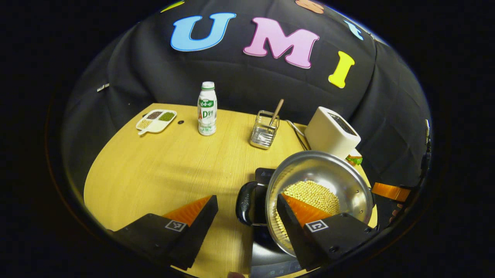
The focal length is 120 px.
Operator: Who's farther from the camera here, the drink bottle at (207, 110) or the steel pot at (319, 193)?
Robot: The drink bottle is deeper.
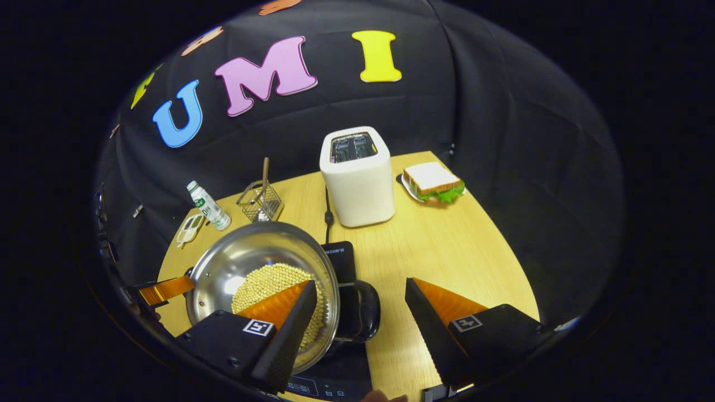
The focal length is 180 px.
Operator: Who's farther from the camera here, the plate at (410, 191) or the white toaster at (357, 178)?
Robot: The plate is deeper.
